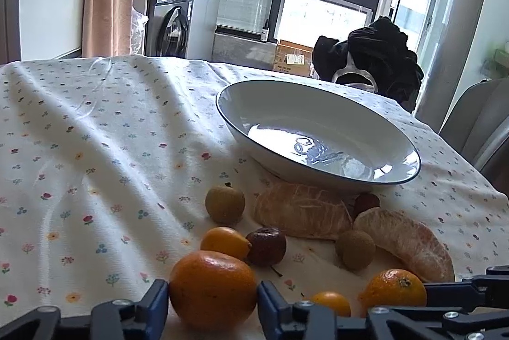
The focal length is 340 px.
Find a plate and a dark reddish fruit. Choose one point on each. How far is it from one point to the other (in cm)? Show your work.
Plate: pixel (309, 135), depth ≈ 35.4 cm
Dark reddish fruit: pixel (268, 243), depth ≈ 19.9 cm
Difference across the image ≈ 12.1 cm
Depth difference = 35.4 − 19.9 = 15.5 cm
Straight-line distance = √(difference across the image² + depth difference²) = √(12.1² + 15.5²) = 19.7 cm
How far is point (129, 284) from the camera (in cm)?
17.8
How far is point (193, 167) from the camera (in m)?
0.277
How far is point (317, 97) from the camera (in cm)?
38.3
